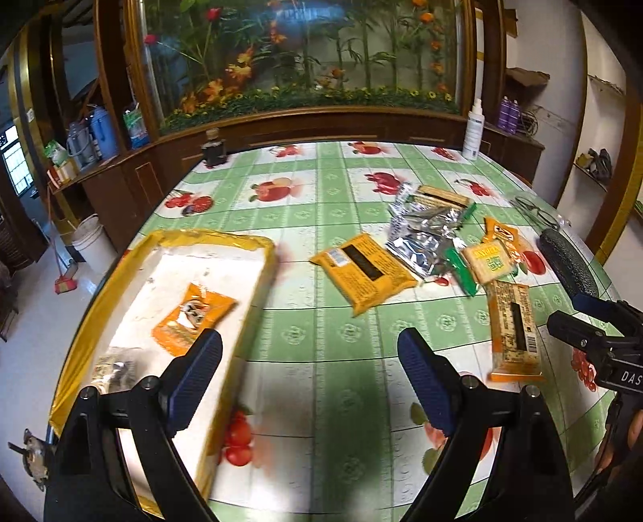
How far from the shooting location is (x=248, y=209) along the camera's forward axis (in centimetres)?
38.7

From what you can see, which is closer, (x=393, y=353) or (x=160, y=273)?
(x=393, y=353)

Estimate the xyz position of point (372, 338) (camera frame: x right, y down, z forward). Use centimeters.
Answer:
(5.8, 7.0, 21.7)

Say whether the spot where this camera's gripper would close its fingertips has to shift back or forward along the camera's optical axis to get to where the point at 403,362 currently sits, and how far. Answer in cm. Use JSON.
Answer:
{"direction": "back", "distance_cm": 2.8}

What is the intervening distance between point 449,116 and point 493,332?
1.349 metres

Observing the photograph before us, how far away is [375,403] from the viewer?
173mm

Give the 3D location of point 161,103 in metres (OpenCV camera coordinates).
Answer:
(-0.841, -0.910, 1.006)

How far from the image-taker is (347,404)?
17.5cm

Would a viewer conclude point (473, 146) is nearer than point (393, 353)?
No

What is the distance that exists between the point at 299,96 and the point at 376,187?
99.1 cm

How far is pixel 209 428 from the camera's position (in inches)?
5.31

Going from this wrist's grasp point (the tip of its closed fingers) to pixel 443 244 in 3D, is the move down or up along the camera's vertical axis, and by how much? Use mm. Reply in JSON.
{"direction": "up", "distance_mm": 57}

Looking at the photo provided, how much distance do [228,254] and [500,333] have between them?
0.317 m

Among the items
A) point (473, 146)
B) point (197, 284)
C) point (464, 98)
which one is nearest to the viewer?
point (197, 284)

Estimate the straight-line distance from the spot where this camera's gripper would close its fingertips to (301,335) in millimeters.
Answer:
101

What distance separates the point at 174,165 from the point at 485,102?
6.442ft

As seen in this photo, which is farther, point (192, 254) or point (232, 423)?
point (192, 254)

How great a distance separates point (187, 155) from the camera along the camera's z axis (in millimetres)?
1177

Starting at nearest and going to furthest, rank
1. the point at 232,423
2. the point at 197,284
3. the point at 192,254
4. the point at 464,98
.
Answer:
the point at 232,423, the point at 197,284, the point at 192,254, the point at 464,98

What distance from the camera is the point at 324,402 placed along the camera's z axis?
178 mm

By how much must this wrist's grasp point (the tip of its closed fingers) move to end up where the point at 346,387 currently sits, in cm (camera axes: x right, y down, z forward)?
(3.1, 6.8, 5.5)

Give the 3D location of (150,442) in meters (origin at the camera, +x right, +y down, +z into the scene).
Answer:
(-0.042, 0.048, 0.042)

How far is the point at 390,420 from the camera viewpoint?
161mm

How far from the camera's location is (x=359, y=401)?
0.576ft

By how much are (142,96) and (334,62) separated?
1047mm

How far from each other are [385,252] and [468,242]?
0.145 meters

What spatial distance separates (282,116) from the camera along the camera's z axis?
107.7cm
